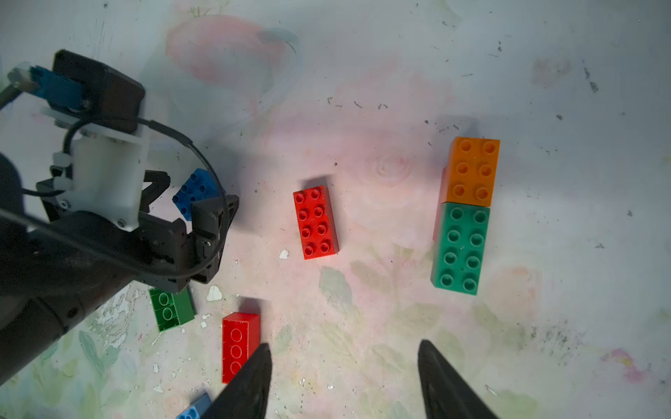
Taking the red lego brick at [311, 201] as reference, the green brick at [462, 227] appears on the right side in the photo.
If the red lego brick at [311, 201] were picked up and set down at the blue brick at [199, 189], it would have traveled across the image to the left.
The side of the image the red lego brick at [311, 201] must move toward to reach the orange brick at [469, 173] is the right.
